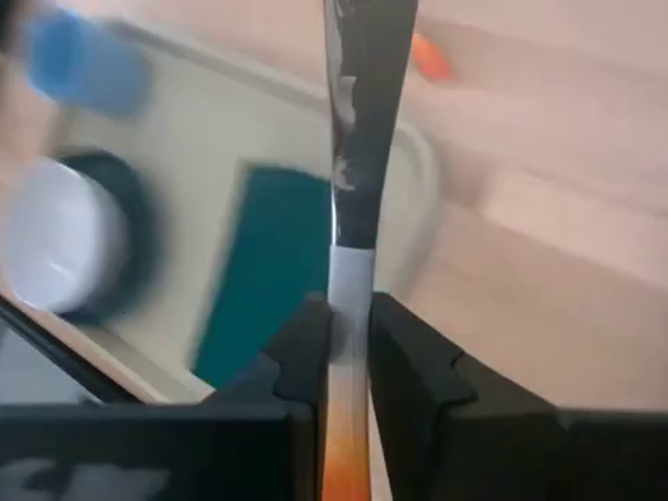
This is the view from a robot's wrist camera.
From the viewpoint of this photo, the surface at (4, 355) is 0.548 metres away.
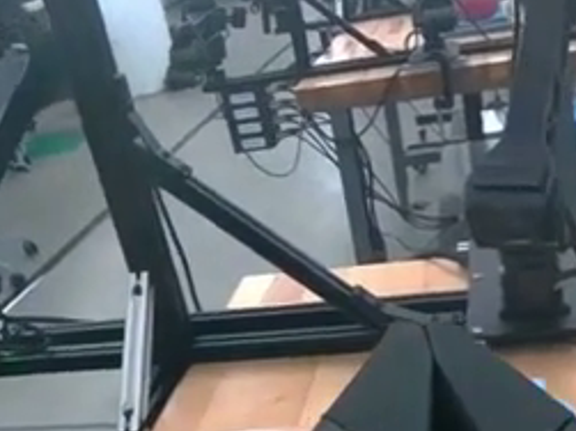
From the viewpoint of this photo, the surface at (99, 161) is 0.700 metres away.
